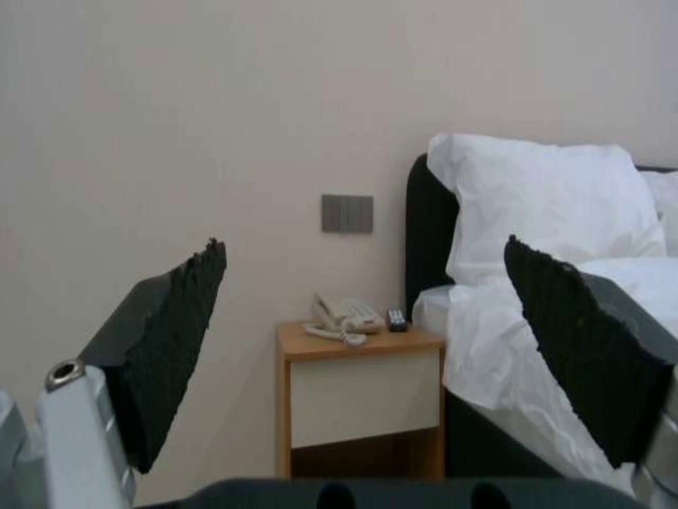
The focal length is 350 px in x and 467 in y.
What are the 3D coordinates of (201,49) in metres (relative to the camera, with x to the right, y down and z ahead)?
(-0.402, -0.445, 0.986)

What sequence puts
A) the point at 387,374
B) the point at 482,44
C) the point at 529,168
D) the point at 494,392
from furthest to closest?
the point at 482,44 > the point at 529,168 > the point at 387,374 > the point at 494,392

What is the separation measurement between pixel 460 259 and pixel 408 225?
197 mm

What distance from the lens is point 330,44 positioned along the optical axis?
107.8 cm

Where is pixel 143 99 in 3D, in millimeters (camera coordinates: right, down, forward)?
(-553, -326, 954)

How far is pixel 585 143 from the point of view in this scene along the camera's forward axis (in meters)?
1.341

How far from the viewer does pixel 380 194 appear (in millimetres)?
1143

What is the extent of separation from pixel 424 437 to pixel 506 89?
958mm

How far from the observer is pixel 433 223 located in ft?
3.505

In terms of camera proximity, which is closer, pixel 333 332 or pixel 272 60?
pixel 333 332

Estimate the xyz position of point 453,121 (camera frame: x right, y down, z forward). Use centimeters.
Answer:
(39.3, -35.0, 119.9)

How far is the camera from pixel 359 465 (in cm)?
106.6

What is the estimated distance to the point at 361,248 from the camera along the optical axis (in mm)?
1131

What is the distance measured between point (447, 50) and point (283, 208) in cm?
69.7

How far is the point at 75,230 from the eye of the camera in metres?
0.922

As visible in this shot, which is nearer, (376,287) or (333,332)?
(333,332)

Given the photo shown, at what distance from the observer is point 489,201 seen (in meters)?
0.969

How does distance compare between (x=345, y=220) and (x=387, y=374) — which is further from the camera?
(x=345, y=220)

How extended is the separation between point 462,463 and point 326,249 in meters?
0.588

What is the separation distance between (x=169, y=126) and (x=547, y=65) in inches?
51.97

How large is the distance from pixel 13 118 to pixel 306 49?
788mm

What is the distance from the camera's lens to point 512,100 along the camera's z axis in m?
1.251

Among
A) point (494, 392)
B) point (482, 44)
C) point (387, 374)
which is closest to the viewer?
point (494, 392)
